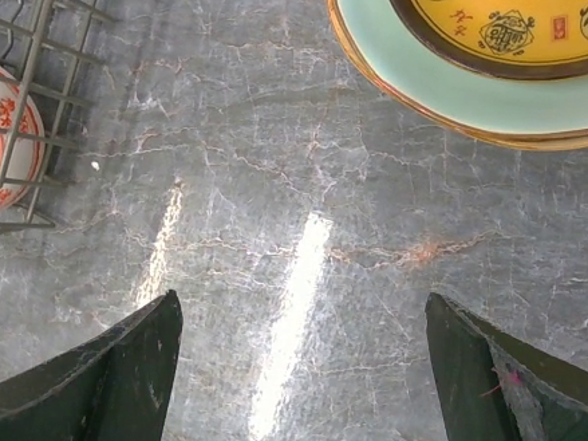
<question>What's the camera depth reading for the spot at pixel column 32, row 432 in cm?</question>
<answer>6.9</answer>
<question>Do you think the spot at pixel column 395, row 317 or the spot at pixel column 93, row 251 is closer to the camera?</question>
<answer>spot at pixel column 395, row 317</answer>
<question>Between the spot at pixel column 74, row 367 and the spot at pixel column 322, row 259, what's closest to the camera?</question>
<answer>spot at pixel column 74, row 367</answer>
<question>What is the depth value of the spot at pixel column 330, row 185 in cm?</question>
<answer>28.8</answer>
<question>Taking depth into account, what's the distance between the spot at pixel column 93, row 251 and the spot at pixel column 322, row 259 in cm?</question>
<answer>16.9</answer>
